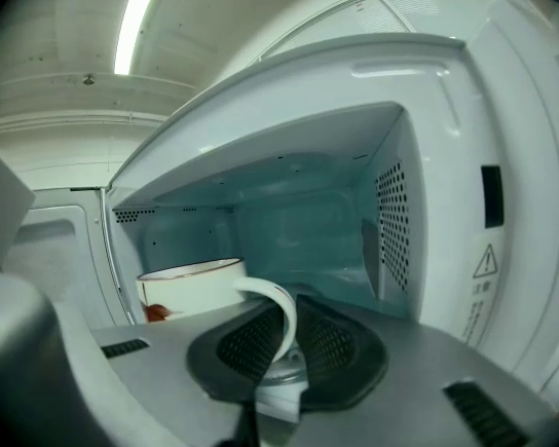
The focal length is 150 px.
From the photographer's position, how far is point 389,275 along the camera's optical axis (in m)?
0.084

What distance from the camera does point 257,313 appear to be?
0.081 metres

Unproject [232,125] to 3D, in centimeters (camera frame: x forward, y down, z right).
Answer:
(6.1, -4.3, -2.1)

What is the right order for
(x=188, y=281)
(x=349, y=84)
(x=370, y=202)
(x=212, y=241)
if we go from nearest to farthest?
(x=349, y=84) → (x=188, y=281) → (x=370, y=202) → (x=212, y=241)

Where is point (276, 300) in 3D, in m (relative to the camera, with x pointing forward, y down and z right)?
(0.096, 0.051, -0.002)

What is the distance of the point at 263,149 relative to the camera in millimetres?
76

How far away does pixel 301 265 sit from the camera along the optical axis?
1.088 ft

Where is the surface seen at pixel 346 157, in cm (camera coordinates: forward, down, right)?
(10.1, -4.8, 4.9)

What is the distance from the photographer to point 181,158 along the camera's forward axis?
76 millimetres

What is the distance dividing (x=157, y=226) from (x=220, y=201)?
12.9 centimetres

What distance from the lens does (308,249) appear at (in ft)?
1.053

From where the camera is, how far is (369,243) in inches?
6.38

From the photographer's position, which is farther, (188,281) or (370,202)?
(370,202)

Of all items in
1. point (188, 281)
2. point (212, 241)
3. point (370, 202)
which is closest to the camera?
point (188, 281)

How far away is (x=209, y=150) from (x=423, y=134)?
8.8cm

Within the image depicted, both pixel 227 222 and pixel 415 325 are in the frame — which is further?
pixel 227 222

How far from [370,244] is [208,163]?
170mm

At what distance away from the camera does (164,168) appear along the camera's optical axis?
0.083m

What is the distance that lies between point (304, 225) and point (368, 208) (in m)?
0.172

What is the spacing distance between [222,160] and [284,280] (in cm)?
29.0

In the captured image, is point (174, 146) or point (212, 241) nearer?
point (174, 146)

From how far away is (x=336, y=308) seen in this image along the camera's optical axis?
0.253ft

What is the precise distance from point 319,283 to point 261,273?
0.143 meters
